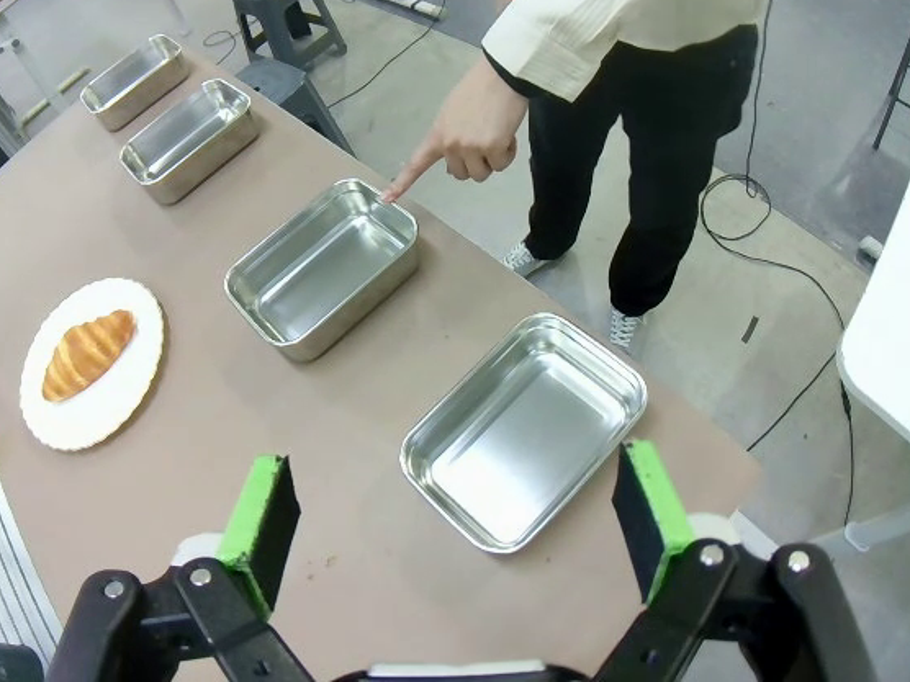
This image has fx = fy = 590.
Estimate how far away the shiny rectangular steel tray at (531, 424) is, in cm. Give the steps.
Physical size: about 18.9 cm
Edge pixels: (442, 513), (605, 350)
Size in pixels = sqrt((605 - 442)^2 + (513 - 350)^2) = 231 px
Distance = focal length * physical size / size in pixels = 590 * 18.9 / 231 = 48.3 cm
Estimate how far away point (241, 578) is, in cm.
10.1
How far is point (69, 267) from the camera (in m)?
0.718
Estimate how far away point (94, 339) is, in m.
0.604
